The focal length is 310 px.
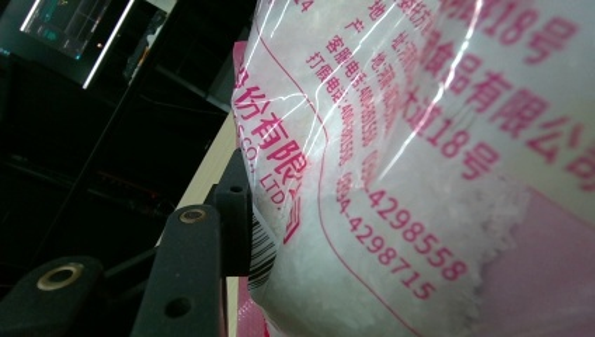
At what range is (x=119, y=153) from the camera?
1.47m

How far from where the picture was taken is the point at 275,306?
3.07 inches

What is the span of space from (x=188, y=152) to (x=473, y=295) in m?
1.68

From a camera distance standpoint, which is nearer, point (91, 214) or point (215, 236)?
point (215, 236)

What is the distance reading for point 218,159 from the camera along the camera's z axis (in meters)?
0.46

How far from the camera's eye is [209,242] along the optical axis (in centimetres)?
6.5

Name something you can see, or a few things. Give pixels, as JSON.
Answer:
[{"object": "bag", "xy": [423, 174]}]

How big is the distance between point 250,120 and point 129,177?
5.610 feet

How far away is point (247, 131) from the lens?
10.0 cm

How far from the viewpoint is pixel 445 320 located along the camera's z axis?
0.195ft

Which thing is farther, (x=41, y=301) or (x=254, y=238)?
(x=254, y=238)

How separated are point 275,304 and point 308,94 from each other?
0.201 feet

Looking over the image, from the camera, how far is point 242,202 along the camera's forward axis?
8.5cm

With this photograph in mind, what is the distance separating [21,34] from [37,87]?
0.20 meters

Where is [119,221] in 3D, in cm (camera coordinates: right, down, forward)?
(-82.8, 24.4, 141.3)

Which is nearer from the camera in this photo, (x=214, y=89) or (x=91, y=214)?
(x=91, y=214)

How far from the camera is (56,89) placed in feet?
4.08

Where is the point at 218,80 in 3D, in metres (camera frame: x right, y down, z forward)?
(-0.412, -0.457, 1.581)
